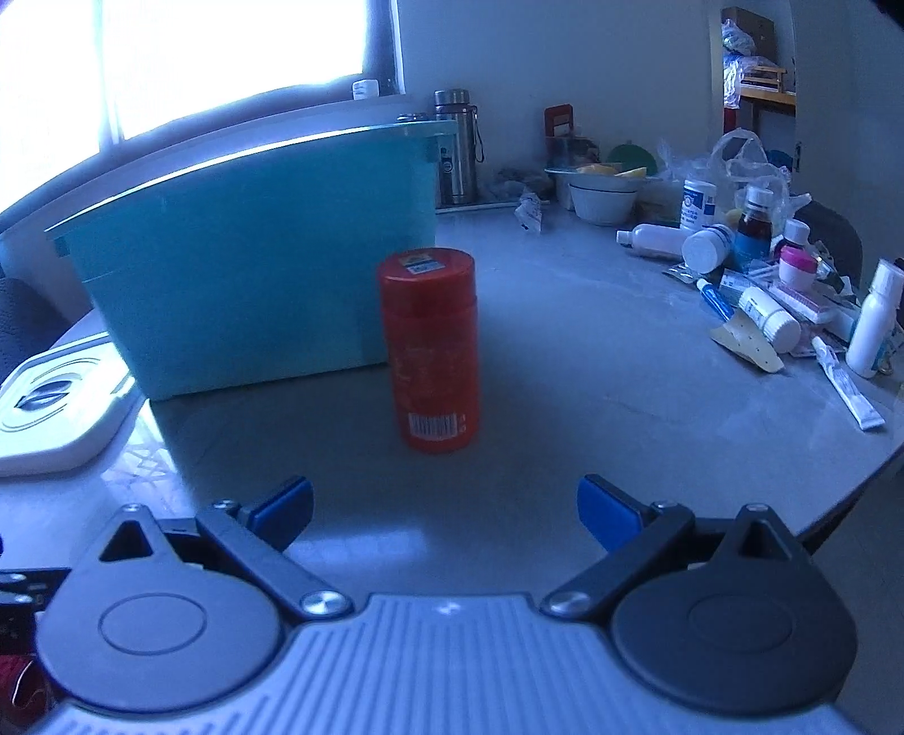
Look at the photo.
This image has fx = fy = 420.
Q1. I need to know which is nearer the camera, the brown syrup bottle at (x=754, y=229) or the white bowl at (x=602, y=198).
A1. The closer one is the brown syrup bottle.

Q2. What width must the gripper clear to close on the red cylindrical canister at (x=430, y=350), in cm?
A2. Close to 4.5cm.

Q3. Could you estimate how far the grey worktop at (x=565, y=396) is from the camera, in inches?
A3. That's 10.8in.

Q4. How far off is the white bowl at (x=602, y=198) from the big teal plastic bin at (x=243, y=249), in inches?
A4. ~20.9in

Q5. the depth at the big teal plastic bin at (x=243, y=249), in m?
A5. About 0.231m from the camera.

